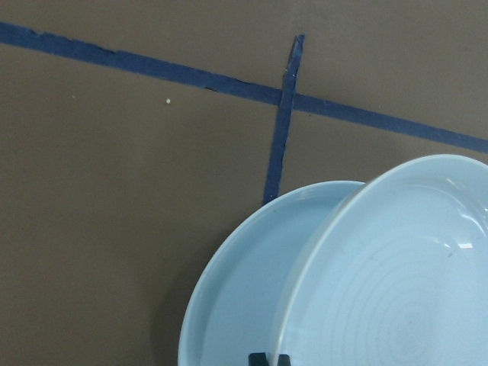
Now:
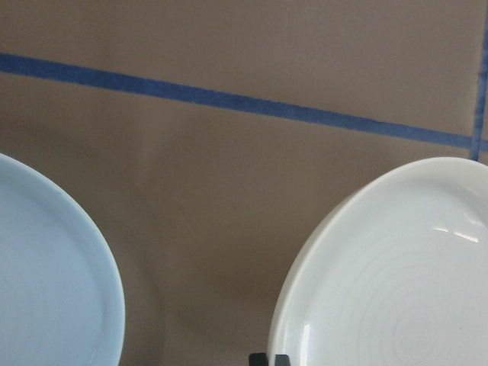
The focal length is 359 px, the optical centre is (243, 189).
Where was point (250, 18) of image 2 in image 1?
out of view
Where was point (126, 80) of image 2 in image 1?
[449, 134]
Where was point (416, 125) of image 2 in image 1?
out of view
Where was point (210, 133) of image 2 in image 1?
out of view
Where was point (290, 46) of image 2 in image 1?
out of view
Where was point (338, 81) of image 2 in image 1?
out of view
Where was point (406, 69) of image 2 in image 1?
out of view
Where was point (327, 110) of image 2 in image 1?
out of view
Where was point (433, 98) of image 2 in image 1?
out of view
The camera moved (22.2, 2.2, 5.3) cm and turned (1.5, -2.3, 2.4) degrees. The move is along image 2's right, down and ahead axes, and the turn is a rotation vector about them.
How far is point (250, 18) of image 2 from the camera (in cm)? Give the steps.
Same point in image 1: out of view, so can't triangulate
Estimated depth ≈ 21.9 cm
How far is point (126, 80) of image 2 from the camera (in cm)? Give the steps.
Same point in image 1: (449, 134)
Lens distortion: small
Corrected for the turn = (449, 134) rotated by (-1.5, 2.3, -2.4) degrees = (465, 133)
Parallax in x = 465 − 126 = 339 px
Pixels from centre = 465 − 243 = 222 px
Depth = (focal length × move right − pixels from centre × move ahead) ÷ parallax = (359 × 22.2 − 222 × 5.3) ÷ 339 = (7969.8 − 1176.6) ÷ 339 = 6793.2 ÷ 339 = 20.0 cm
